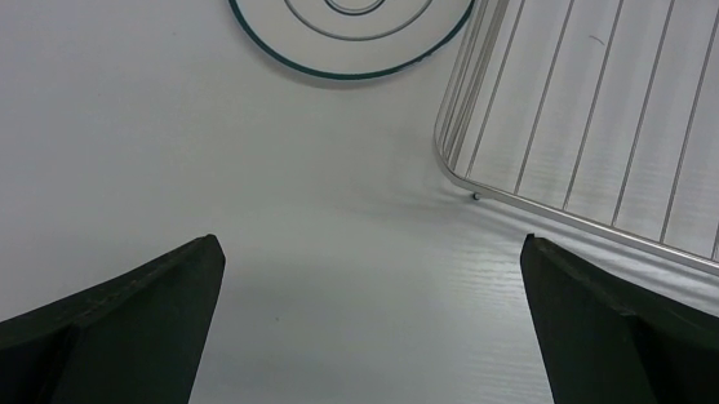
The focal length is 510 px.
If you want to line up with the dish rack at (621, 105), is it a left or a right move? Easy: right.
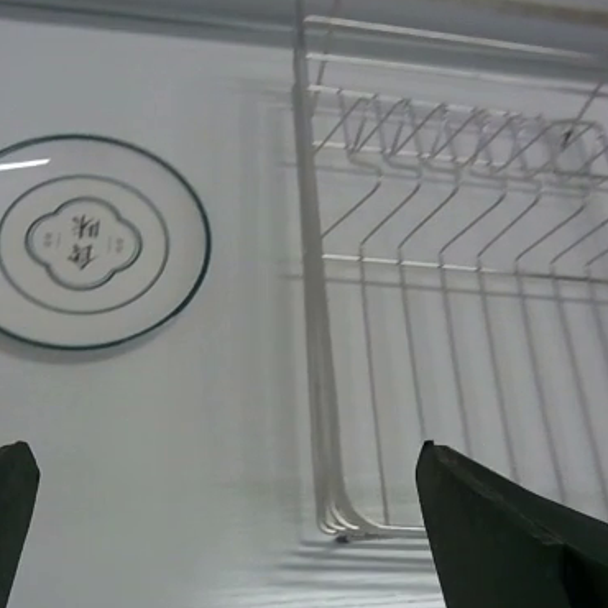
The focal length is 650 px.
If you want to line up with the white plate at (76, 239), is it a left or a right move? Easy: left.
